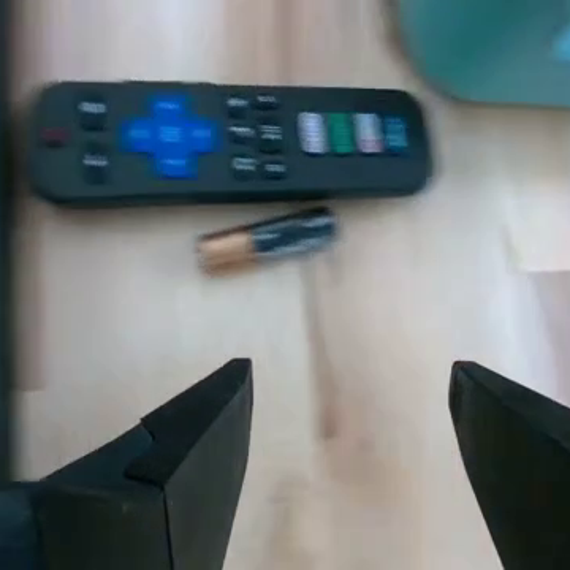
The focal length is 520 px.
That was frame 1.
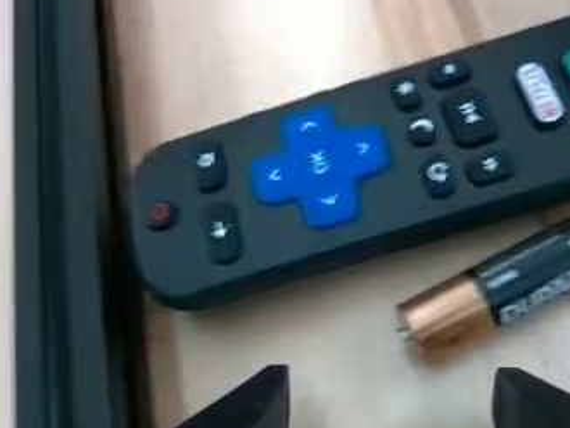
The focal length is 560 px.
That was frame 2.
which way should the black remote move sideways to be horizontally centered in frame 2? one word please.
Left
